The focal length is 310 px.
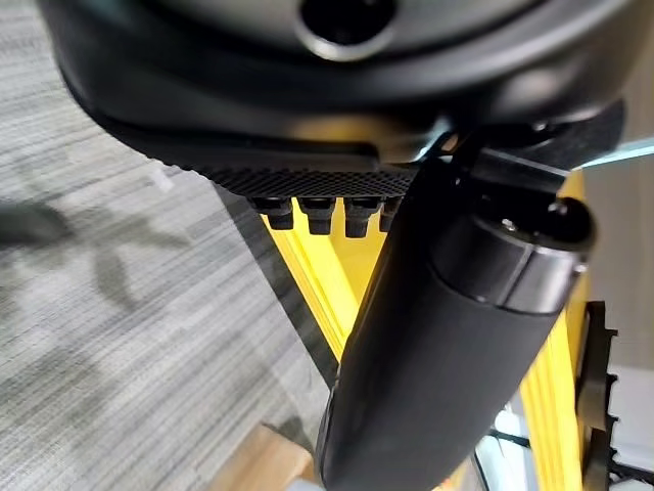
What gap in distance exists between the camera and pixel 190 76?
0.151 ft

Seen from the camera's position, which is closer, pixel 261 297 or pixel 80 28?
pixel 80 28

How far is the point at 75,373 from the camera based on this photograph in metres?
0.52

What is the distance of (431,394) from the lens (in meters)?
0.08

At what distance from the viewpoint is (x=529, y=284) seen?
0.06m

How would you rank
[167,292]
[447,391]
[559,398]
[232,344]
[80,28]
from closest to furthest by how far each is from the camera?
[80,28]
[447,391]
[559,398]
[167,292]
[232,344]

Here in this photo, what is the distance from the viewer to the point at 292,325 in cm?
85.6

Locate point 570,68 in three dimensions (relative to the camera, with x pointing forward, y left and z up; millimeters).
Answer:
(43, -32, 27)

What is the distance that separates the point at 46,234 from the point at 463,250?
65.7 cm

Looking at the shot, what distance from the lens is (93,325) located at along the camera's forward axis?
537 millimetres

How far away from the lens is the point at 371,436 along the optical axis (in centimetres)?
9.3

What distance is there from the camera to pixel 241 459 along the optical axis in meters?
0.69

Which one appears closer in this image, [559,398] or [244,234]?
[559,398]

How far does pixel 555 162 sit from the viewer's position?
0.200ft

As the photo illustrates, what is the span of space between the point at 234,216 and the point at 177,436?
0.48 metres

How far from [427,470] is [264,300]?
727mm

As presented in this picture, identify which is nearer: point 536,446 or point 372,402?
point 372,402

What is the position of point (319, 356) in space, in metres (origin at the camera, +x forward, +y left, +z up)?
(0.935, 0.069, -0.296)

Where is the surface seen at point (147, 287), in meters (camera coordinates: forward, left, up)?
(0.598, 0.375, -0.057)

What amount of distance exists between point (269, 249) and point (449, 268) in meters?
0.76

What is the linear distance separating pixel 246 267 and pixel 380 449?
0.70 meters

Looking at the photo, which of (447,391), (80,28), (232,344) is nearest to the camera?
(80,28)

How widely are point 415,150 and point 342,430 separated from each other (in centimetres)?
8.6
